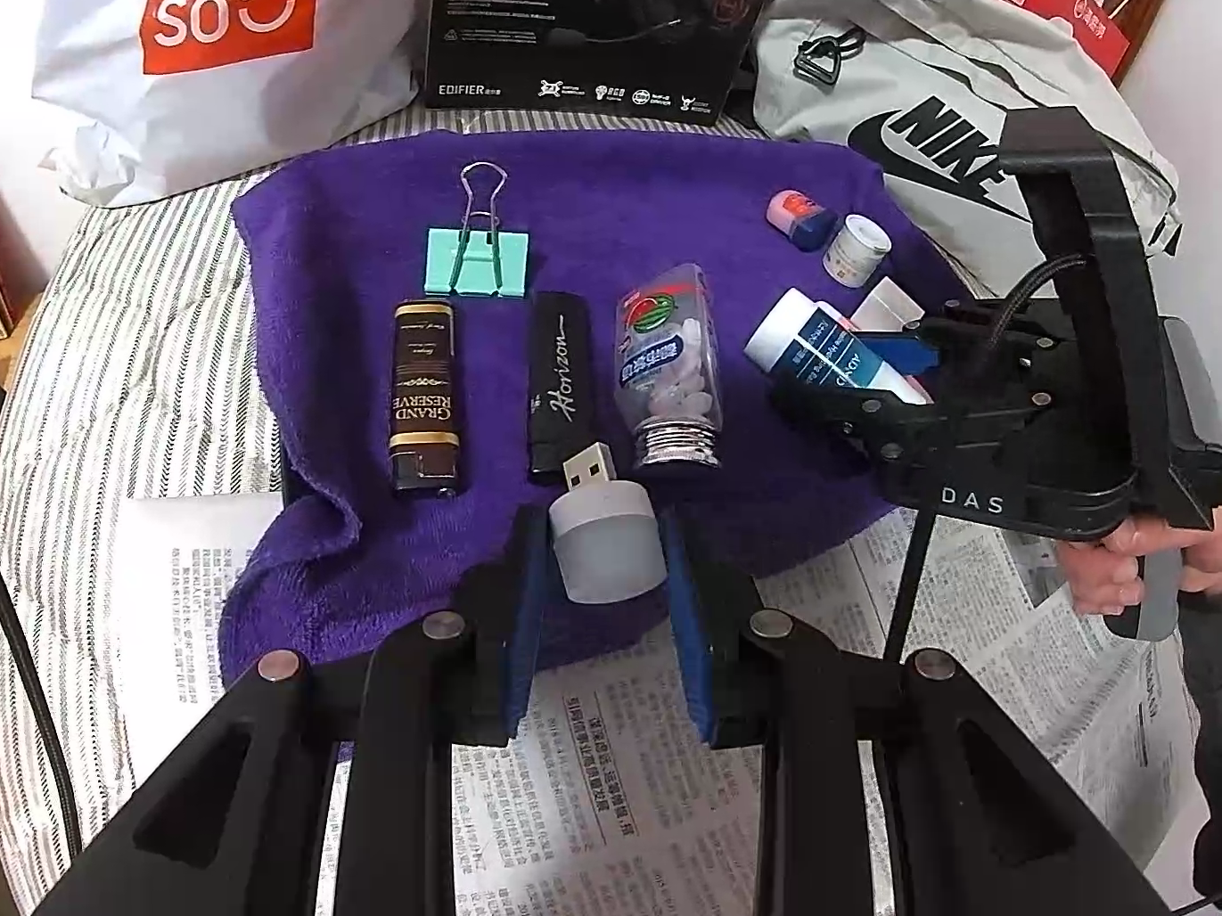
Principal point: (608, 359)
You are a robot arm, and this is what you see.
Could you estimate the x, y, z coordinates of the watermelon label relative to the camera? I'd like them in mm, and the axes are x right, y down, z forward. (22, -4, 178)
Compute the position of the metal connector relative to the camera in mm. Axis convention: x right, y down, z forward. (-4, 22, 136)
